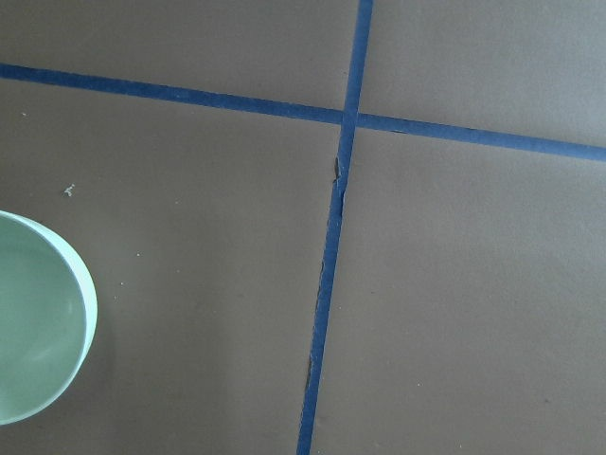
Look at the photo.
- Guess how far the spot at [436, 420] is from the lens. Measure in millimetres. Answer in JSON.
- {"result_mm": 333}
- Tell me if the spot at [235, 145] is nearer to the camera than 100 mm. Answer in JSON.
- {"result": false}
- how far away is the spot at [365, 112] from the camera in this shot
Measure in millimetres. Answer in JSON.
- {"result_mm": 309}
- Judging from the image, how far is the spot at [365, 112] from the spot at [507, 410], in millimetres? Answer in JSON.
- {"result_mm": 250}
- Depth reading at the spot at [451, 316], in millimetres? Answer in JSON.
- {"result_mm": 326}
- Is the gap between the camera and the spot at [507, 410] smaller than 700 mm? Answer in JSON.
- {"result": true}
